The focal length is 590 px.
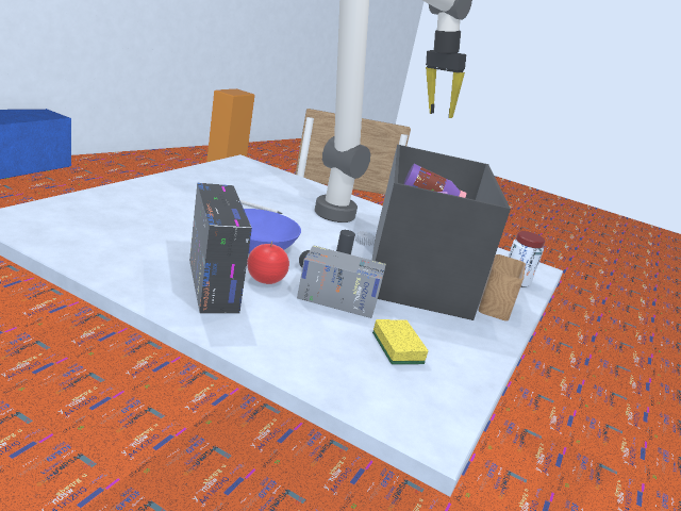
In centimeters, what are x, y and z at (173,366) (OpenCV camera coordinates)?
(-58.1, 38.8, 206.6)

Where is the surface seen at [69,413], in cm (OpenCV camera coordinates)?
(-81.0, 47.2, 177.1)

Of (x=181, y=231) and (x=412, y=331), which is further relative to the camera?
(x=181, y=231)

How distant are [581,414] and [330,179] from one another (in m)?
1.525

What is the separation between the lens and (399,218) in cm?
101.9

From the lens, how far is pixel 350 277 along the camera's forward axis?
3.256 ft

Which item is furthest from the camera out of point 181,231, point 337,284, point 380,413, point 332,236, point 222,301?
point 332,236

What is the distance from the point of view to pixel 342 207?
1.397 metres

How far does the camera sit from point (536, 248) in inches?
48.16

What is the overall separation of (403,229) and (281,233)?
0.994 ft

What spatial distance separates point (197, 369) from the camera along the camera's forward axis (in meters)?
2.075

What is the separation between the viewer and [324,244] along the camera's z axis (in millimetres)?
1265

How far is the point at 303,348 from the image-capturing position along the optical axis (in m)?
0.892

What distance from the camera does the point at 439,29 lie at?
1546mm

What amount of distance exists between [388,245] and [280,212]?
1.330ft

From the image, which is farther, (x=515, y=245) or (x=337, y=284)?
(x=515, y=245)

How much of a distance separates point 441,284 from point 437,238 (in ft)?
0.289
